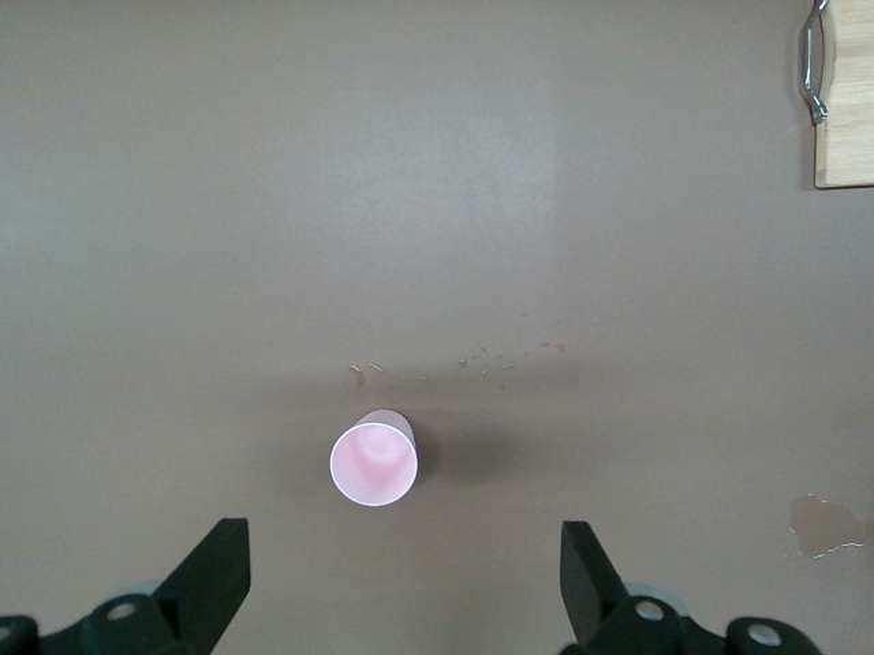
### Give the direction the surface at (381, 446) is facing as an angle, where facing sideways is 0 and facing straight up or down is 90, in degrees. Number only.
83

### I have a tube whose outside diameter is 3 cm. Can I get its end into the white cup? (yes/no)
Yes.

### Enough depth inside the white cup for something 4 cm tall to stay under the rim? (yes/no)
Yes.

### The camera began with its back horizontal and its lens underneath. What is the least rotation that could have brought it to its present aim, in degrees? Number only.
7

